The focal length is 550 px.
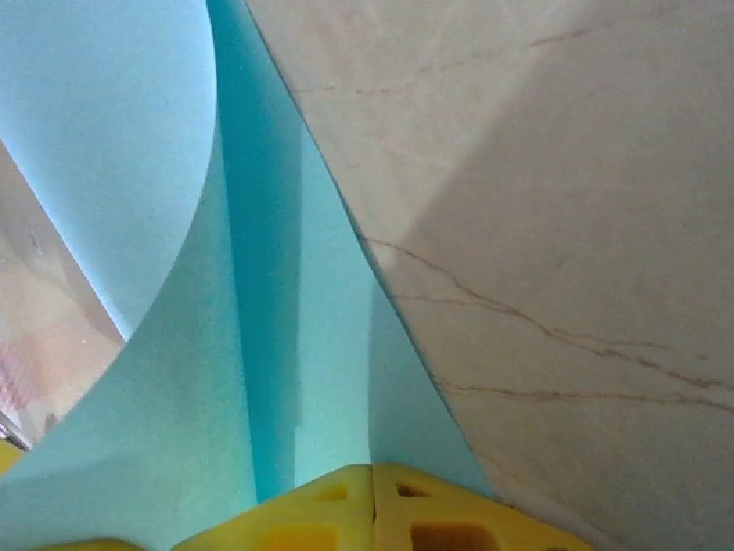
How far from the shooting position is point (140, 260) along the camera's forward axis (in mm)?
119

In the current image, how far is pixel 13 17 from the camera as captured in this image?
0.107m

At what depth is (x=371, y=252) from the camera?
71 mm

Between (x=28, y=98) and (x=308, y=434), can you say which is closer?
(x=308, y=434)

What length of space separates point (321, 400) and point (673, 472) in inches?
2.08

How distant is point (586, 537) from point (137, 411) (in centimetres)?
6.4

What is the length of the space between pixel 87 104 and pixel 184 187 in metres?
0.029

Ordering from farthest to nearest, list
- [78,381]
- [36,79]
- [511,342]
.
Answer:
[78,381] → [36,79] → [511,342]

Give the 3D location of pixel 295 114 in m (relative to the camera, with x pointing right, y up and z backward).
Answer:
(-0.009, 0.020, -0.069)

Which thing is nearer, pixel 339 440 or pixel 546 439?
pixel 546 439

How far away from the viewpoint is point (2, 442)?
0.098 meters

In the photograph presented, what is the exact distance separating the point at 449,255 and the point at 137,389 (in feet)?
0.164

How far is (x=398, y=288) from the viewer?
7.1 cm

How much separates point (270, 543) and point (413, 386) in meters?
0.028

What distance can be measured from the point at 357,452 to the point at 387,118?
56mm

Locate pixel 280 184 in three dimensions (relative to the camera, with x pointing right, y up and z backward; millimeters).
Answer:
(-12, 12, -75)

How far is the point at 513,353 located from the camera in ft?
0.205

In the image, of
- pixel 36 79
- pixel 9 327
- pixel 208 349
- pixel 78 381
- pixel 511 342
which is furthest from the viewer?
pixel 9 327

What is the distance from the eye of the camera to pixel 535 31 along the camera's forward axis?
47mm

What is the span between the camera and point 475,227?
0.193ft

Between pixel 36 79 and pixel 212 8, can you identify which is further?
pixel 36 79

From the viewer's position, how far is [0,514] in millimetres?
77

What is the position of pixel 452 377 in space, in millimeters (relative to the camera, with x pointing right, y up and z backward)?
(11, -13, -70)
